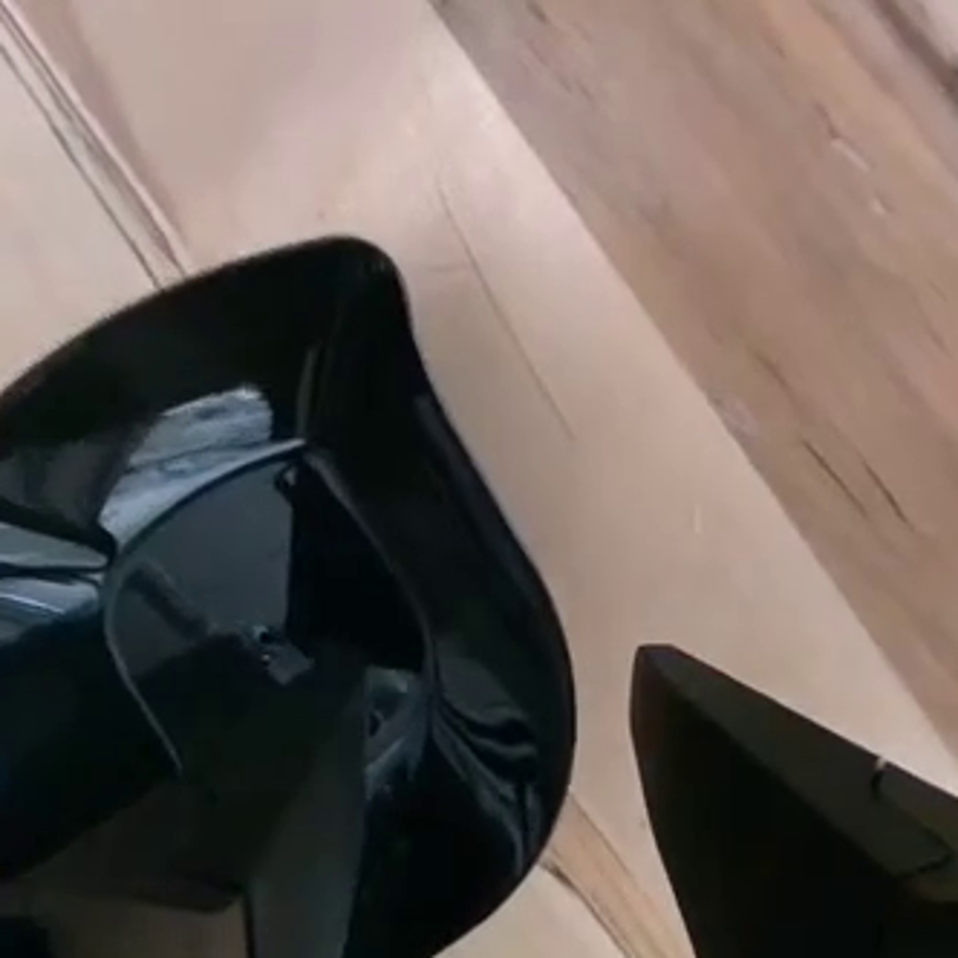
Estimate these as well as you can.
Quick one: depth of the glossy black petal-edged dish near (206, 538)?
Answer: 110 mm
What would it take, sideways and vertically, for the arm to point at the glossy black petal-edged dish?
Answer: Left by 36 mm, up by 15 mm
